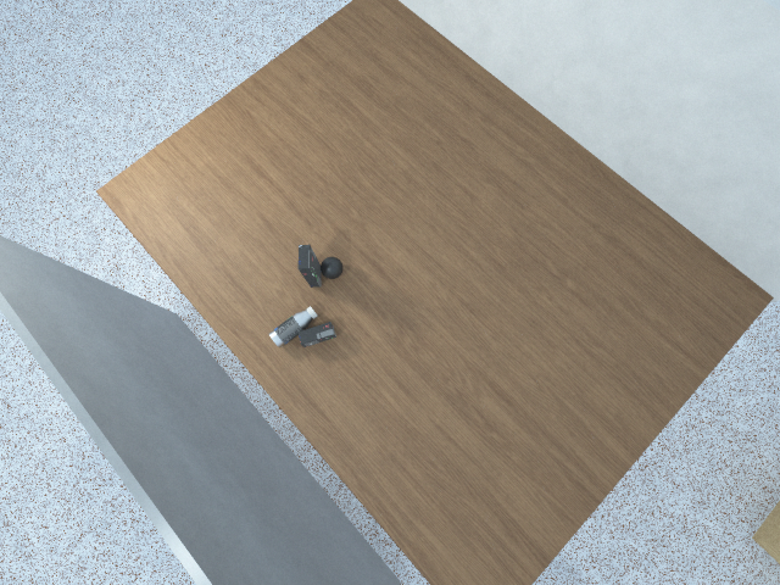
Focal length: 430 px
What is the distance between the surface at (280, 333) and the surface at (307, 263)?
187 mm
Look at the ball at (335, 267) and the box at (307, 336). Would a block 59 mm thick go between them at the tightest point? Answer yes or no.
yes
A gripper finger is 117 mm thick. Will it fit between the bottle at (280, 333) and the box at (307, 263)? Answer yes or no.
no
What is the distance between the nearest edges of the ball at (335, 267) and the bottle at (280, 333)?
82 mm
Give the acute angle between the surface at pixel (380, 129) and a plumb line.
90 degrees
